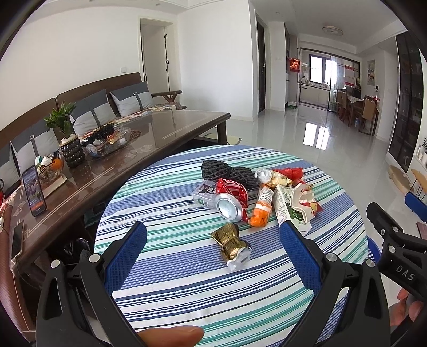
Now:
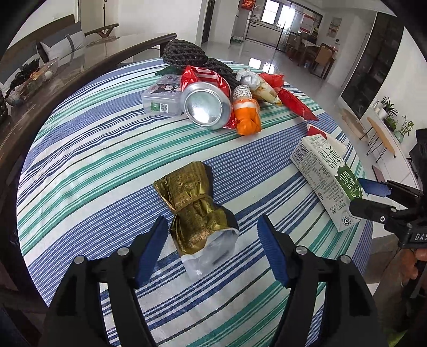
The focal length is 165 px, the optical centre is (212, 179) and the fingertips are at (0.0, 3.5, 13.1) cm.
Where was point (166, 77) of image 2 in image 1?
[208, 180]
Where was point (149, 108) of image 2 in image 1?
[197, 201]
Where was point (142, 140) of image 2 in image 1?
[190, 222]
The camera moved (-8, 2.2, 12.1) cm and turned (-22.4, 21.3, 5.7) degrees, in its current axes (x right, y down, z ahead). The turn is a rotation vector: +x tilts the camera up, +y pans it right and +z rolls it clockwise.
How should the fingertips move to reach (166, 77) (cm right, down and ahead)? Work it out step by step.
In image 1: (208, 180)
Lens distortion: too large to triangulate
Depth by eye ≈ 22.5 cm
Right of the camera ≈ -7.7 cm
Down from the camera ≈ -16.7 cm
From the fingertips = (right, down, depth) - fingertips = (-7.7, -16.7, 22.5) - (0.0, 3.5, 13.1) = (-7.7, -20.2, 9.4) cm
If I closed now, would that point be between the fingertips? no
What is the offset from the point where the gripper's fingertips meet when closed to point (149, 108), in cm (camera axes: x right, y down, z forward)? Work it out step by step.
In image 1: (197, 201)
Lens distortion: too large to triangulate
Depth by eye ≈ 20.6 cm
Right of the camera ≈ -9.0 cm
Down from the camera ≈ -10.0 cm
From the fingertips = (right, down, depth) - fingertips = (-9.0, -10.0, 20.6) - (0.0, 3.5, 13.1) = (-9.0, -13.5, 7.5) cm
If I closed now, would that point be between the fingertips? no
